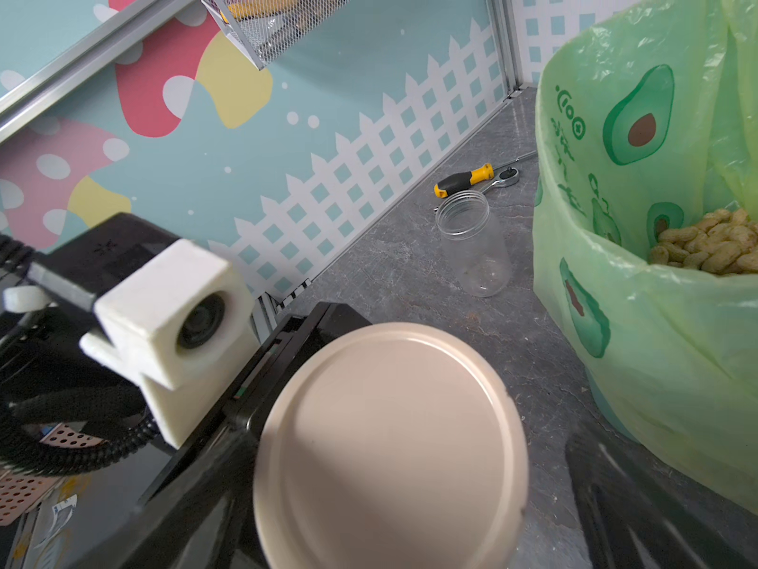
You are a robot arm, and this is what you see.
Test item: indicate whether the jar is located left or right of the gripper.

Right.

What left/right and up/down correction puts the green bag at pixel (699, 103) dead ahead of the jaws?

202 millimetres to the right / 89 millimetres up.

displacement to the beige lid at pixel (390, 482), fingertip origin, gripper axes

5 millimetres to the left / 5 millimetres down / 4 millimetres back.

How far in the gripper's pointing direction does the jar lie beyond the fingertips?

285 millimetres.

how far is the green bag in front of gripper along the direction its pointing

184 millimetres.

